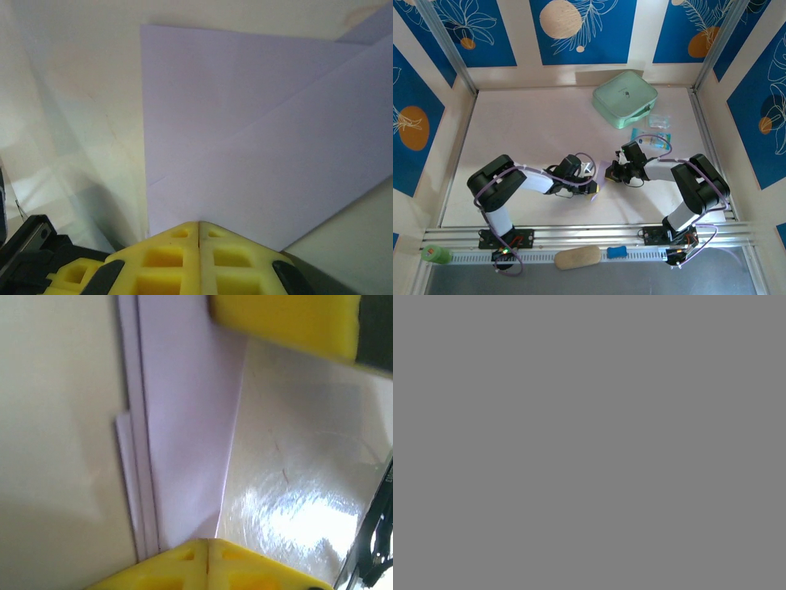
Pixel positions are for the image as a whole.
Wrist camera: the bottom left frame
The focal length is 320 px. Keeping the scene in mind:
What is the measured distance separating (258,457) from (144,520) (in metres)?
0.055

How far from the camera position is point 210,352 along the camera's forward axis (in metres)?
0.092

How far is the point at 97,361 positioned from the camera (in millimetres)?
67

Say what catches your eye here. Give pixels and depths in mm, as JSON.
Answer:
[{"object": "purple sheet", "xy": [186, 430], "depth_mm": 89}]

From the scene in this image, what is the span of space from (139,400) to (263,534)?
85 mm

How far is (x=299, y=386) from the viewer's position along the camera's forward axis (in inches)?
5.42

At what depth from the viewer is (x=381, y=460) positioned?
28.5 centimetres

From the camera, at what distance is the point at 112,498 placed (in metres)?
0.074

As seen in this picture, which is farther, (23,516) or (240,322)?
(240,322)

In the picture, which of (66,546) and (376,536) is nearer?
(66,546)

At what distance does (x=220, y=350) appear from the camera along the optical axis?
0.095 meters

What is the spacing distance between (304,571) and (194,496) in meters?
0.114

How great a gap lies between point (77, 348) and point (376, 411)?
0.820ft

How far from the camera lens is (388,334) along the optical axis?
0.212 ft

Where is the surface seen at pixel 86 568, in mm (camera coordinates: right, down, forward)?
(-25, 28, 72)

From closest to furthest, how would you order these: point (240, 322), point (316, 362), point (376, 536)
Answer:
1. point (240, 322)
2. point (316, 362)
3. point (376, 536)

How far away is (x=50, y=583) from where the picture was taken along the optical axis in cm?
6.6

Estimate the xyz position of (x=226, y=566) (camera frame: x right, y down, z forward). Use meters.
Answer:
(0.007, 0.029, 0.074)
